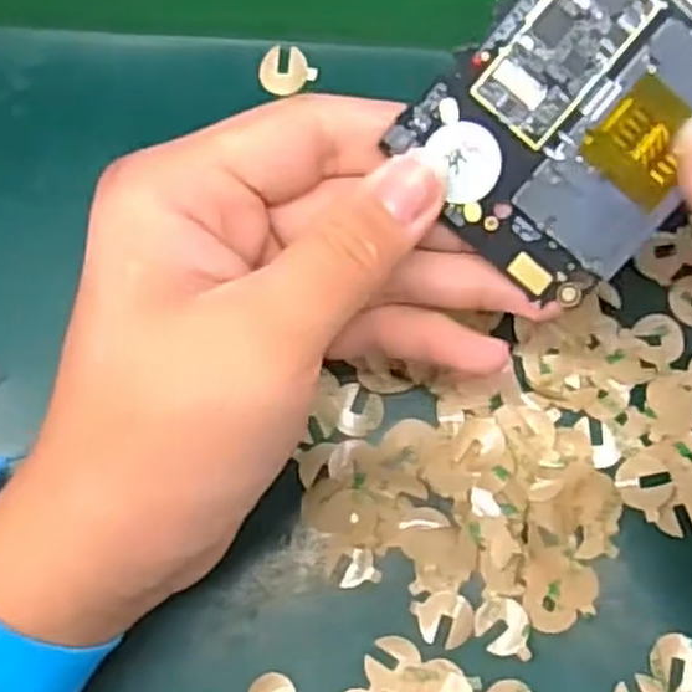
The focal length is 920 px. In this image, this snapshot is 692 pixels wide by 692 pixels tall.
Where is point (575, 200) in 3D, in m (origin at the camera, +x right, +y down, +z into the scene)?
(0.057, -0.036, 0.231)

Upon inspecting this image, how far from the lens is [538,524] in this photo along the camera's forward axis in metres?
0.297

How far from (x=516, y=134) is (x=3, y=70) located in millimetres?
209

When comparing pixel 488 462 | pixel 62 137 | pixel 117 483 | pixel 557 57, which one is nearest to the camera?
pixel 117 483

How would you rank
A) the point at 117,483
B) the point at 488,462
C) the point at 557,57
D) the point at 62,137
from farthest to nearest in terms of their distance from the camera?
the point at 62,137, the point at 488,462, the point at 557,57, the point at 117,483

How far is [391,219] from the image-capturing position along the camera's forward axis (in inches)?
8.87

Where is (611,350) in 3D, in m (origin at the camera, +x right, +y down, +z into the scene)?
(0.090, 0.002, 0.311)

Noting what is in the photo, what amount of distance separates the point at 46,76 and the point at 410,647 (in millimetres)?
245

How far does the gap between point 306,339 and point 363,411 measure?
0.100m

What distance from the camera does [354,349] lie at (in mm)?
268

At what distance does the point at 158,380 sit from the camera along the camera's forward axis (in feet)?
0.676

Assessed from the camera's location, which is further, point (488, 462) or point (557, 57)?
point (488, 462)

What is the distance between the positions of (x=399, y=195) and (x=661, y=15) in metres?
0.076

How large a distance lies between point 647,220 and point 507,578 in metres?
0.123

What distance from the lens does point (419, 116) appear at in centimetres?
23.1

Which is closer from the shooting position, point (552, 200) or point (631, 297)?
point (552, 200)

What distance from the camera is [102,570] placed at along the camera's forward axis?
8.22 inches

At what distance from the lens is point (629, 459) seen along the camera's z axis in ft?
0.995

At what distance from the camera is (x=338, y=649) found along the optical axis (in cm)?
29.3

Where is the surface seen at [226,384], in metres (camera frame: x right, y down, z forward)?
(-0.027, 0.009, 0.208)

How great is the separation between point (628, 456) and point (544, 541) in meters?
0.040

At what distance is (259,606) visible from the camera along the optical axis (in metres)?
0.299
